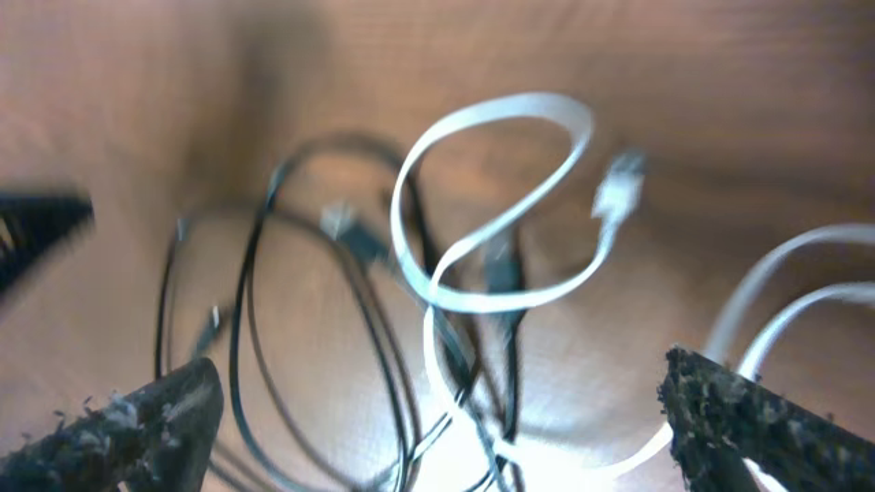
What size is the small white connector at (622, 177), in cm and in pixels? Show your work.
True size ≈ 3.3 cm
Edges: (609, 224), (630, 150)
Size in pixels = √((630 − 609)² + (224 − 150)²) = 77 px
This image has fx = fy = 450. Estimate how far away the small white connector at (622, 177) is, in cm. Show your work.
Distance from the camera = focal length × true size ÷ size in pixels = 450 × 3.3 ÷ 77 = 19.3 cm
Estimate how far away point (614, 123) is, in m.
0.188
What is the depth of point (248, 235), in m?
0.264
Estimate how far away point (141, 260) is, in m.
0.301
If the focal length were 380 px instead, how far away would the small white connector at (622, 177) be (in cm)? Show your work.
Distance from the camera = focal length × true size ÷ size in pixels = 380 × 3.3 ÷ 77 = 16.3 cm
